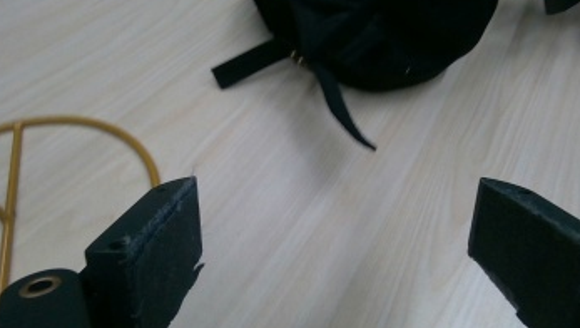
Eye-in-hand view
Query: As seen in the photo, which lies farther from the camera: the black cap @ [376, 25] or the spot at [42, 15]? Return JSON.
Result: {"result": "spot at [42, 15]"}
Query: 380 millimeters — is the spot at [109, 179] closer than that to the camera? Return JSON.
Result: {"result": true}
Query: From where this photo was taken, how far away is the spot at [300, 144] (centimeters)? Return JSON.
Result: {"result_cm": 24.0}
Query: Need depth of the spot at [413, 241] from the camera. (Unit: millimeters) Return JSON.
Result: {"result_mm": 198}
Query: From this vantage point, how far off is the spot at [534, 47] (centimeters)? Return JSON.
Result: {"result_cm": 31.3}
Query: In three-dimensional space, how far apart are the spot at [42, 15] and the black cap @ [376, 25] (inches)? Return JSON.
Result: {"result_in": 11.4}
